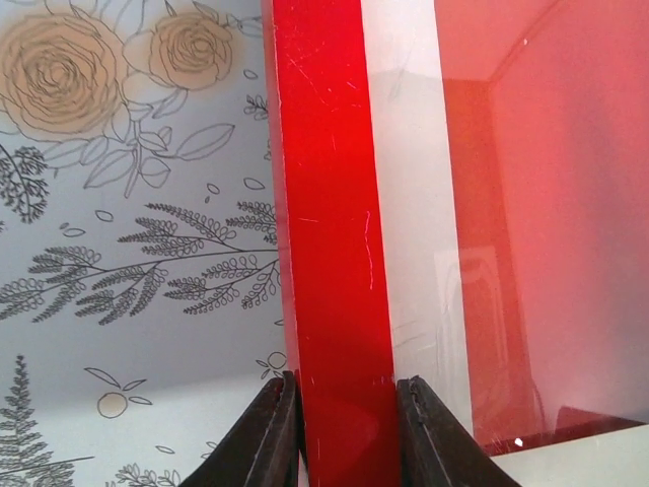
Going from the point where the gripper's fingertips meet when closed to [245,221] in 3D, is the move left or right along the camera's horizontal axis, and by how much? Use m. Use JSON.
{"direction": "left", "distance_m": 0.031}

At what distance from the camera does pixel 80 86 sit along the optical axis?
0.140 meters

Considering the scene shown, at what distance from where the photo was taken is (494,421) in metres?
0.158

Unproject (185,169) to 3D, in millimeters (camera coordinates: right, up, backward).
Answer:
(-45, 24, -143)

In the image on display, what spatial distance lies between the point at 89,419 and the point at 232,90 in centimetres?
11.3

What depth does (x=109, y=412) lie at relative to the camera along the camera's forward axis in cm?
13.6

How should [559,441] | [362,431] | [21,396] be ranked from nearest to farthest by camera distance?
1. [362,431]
2. [21,396]
3. [559,441]

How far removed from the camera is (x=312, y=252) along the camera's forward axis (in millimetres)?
89

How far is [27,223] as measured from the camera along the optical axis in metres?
0.136

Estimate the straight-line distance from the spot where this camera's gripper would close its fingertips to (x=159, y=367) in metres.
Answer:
0.072

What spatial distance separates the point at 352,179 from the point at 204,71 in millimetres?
82

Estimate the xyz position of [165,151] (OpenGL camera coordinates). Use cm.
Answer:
(-5.1, 3.0, -14.3)

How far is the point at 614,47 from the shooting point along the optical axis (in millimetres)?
179

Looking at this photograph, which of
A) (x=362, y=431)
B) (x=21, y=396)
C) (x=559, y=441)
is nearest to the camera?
(x=362, y=431)

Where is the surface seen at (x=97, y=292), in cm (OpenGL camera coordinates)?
(-7.0, -1.5, -13.8)

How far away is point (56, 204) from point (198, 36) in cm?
7.0

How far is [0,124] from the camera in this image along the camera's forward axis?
0.136m

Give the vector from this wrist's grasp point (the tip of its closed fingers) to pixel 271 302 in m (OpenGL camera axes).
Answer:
(-0.022, 0.015, -0.050)

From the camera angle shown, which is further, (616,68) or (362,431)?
(616,68)

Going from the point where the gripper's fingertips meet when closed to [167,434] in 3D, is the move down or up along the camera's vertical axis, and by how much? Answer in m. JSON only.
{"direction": "down", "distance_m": 0.026}

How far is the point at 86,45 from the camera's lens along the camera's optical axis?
0.462 feet

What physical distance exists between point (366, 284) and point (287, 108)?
0.131 feet

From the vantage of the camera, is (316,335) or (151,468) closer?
(316,335)

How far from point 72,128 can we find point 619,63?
0.211m

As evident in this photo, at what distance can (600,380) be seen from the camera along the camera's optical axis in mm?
169

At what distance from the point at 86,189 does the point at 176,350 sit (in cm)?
5.8
